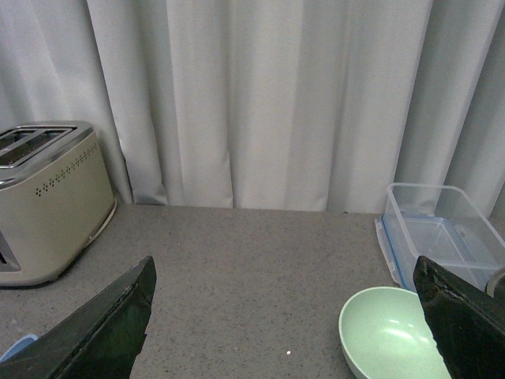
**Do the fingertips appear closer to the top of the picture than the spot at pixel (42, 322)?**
Yep.

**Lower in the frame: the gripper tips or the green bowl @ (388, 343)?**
The green bowl @ (388, 343) is lower in the frame.

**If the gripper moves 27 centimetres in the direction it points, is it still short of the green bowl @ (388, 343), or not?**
nope

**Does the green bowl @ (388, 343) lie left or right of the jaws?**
Confirmed: right.

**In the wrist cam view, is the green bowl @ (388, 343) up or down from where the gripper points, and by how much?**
Go 28.1 centimetres down.

